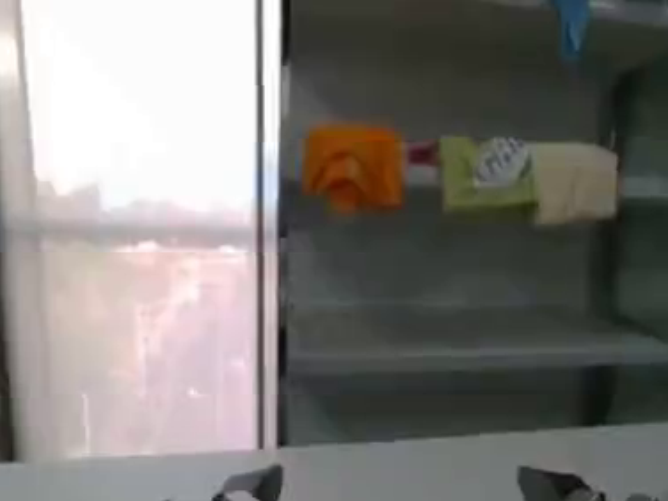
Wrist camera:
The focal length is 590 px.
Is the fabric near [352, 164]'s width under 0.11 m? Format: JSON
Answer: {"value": false}
